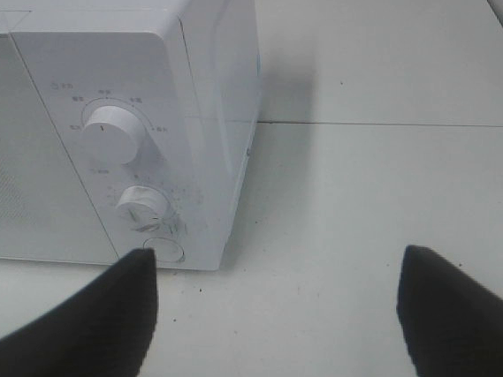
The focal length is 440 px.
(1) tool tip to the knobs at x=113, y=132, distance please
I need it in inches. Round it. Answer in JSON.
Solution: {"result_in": 8}
